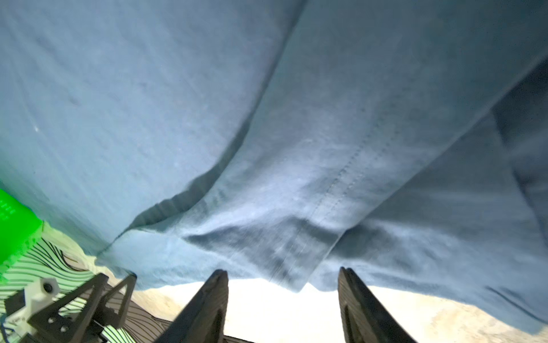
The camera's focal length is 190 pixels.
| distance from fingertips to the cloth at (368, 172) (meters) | 0.06 |
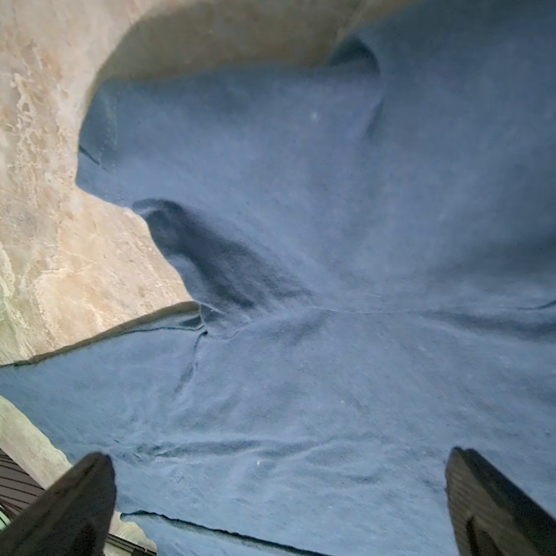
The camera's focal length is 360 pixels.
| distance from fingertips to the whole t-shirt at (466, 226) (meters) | 0.08 |
